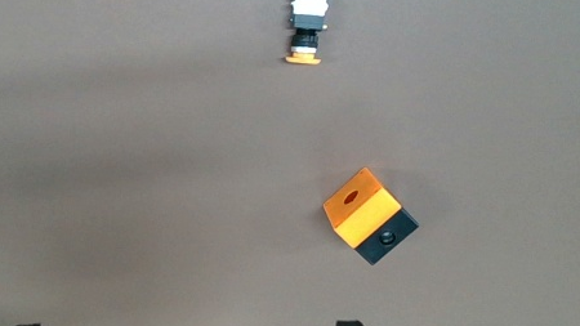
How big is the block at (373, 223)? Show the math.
Actual span ≈ 8.9 cm
Edge pixels: (341, 188), (394, 247)
Apparent span = √((394 - 341)² + (247 - 188)²) = 79 px
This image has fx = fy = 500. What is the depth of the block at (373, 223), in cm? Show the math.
Depth = focal length × actual span / apparent span = 500 × 8.9 / 79 = 56.3 cm
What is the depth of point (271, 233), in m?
0.633
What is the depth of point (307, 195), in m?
0.618
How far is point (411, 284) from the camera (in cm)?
65.1
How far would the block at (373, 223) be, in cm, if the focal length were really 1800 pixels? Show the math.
Depth = focal length × actual span / apparent span = 1800 × 8.9 / 79 = 202.8 cm
